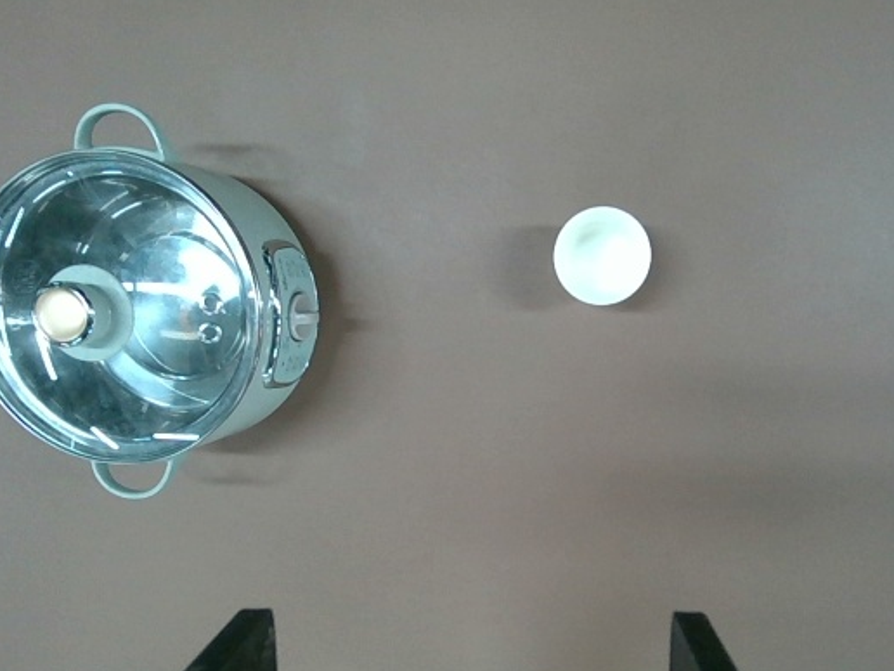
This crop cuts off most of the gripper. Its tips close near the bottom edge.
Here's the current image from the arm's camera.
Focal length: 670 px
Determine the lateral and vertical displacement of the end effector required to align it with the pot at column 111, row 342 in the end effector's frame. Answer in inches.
left 11.1 / up 2.8
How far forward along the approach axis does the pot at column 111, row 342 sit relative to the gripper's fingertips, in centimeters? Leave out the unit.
32.5
